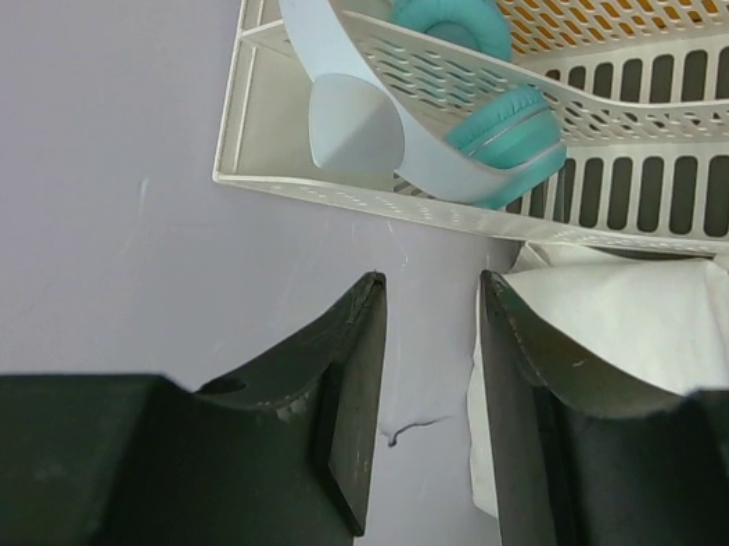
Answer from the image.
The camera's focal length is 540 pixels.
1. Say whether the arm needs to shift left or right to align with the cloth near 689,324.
right
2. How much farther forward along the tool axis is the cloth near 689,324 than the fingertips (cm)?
8.7 centimeters
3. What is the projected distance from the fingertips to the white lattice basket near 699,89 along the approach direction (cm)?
24.5 centimeters
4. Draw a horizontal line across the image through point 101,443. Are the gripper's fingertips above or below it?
above
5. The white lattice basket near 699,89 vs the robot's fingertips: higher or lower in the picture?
higher
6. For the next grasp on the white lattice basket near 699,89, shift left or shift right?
right
